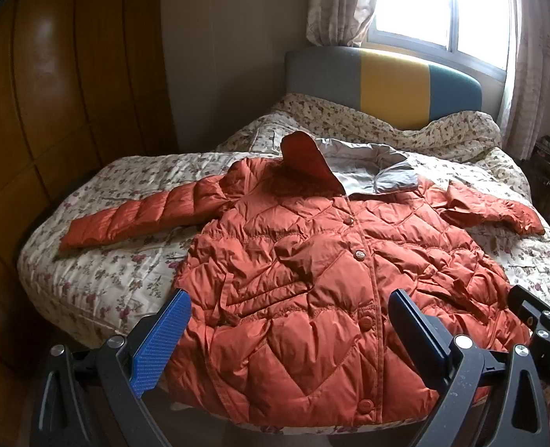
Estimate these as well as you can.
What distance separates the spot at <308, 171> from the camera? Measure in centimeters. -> 50.2
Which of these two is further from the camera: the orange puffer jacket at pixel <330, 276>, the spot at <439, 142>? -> spot at <439, 142>
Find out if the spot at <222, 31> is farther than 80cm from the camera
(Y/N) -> Y
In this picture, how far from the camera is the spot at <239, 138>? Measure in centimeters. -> 96.0
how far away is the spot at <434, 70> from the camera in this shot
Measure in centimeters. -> 87.0
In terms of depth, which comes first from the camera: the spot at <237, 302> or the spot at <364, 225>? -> spot at <237, 302>
